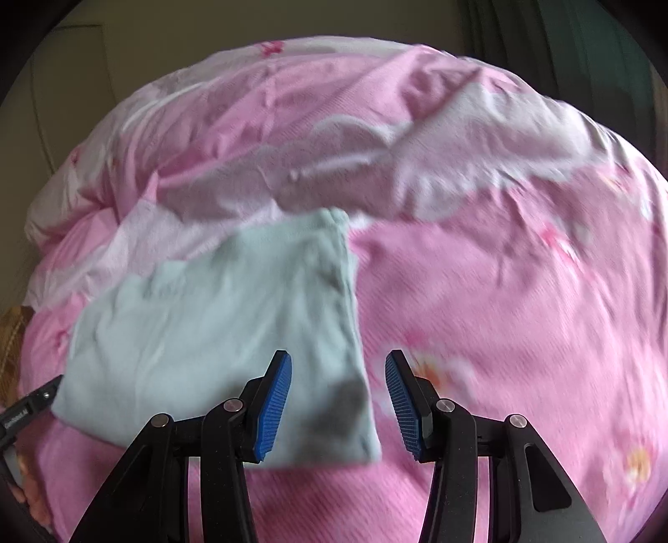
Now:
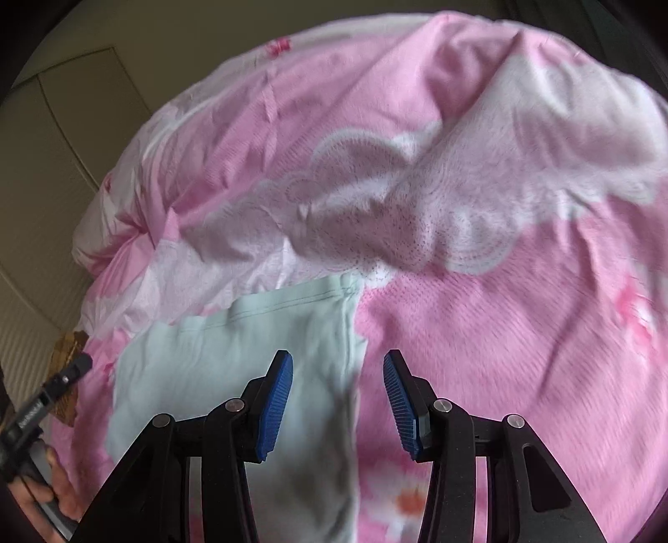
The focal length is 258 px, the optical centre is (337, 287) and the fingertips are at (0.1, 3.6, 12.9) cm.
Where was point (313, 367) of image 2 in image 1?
[311, 277]
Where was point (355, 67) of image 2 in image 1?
[345, 77]
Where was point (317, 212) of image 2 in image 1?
[308, 175]
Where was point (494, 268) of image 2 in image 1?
[448, 216]
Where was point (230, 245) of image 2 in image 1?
[218, 203]
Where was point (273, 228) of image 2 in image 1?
[263, 189]
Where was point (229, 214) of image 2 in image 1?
[224, 173]
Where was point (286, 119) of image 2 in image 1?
[282, 108]
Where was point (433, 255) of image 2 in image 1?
[403, 206]
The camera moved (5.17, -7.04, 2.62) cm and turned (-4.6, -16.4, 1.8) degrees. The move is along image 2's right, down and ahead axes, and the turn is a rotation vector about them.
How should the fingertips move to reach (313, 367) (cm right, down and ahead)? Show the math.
Same point in image 1: (311, 277)
Lens distortion: small
With the camera's turn undone = (311, 277) rotated by (4.6, 16.4, -1.8) degrees = (385, 255)
Parallax in y = 255 - 367 = -112 px
Pixels from centre = 255 - 287 = -32 px
Depth = (focal length × move down - pixels from centre × move ahead) / parallax = (258 × (-7.04) - (-32) × 2.62) / (-112) = (-1816.32 - (-83.84)) / (-112) = -1732.48 / (-112) = 15.5 cm
Right of the camera ≈ -1.5 cm
Down from the camera ≈ 5.0 cm
Offset = (right, down, depth) - fingertips = (-1.5, 5.0, 15.5) - (0.1, 3.6, 12.9) = (-1.6, 1.4, 2.6) cm
Is that point where the fingertips would close? no
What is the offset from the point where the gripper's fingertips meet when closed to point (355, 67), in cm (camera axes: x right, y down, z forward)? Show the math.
Same point in image 1: (345, 77)
Lens distortion: large, but it has little effect on this depth
With the camera's turn undone = (345, 77) rotated by (4.6, 16.4, -1.8) degrees = (417, 27)
Parallax in x = 417 - 355 = 62 px
Pixels from centre = 417 - 337 = 80 px
Depth = (focal length × move right - pixels from centre × move ahead) / parallax = (258 × 5.17 - 80 × 2.62) / 62 = (1333.86 - 209.6) / 62 = 1124.26 / 62 = 18.1 cm
Right of the camera ≈ 1.7 cm
Down from the camera ≈ -21.2 cm
Offset = (right, down, depth) - fingertips = (1.7, -21.2, 18.1) - (0.1, 3.6, 12.9) = (1.6, -24.8, 5.2) cm
Is that point where the fingertips would close? no
